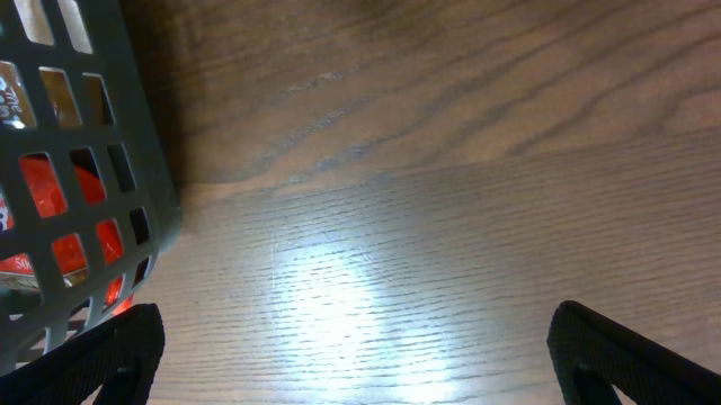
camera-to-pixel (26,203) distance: 136 millimetres.
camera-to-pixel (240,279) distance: 257 millimetres.
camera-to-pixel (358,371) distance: 259 millimetres.
